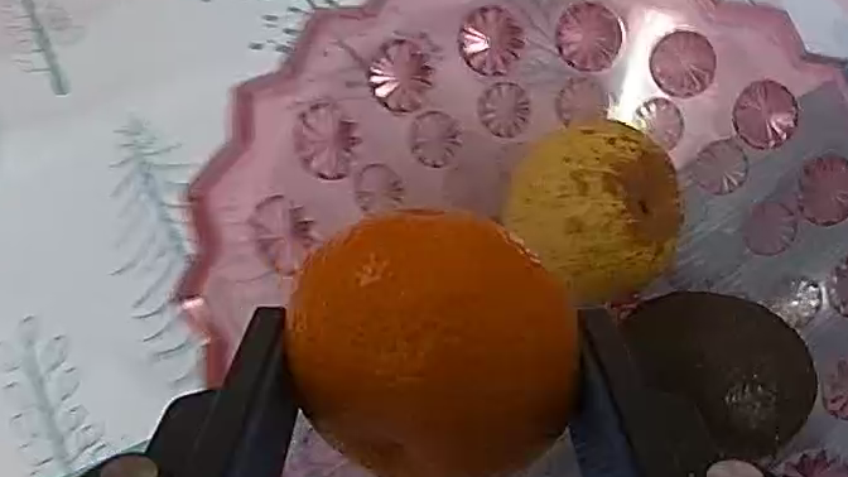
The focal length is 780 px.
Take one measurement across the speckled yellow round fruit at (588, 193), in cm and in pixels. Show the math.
Actual size ≈ 6.7 cm
Endpoints: (537, 139), (664, 273)
Size in the image = √((664 - 537)² + (273 - 139)²) = 185 px
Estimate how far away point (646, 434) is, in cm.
8.2
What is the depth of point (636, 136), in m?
0.279
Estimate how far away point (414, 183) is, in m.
0.311
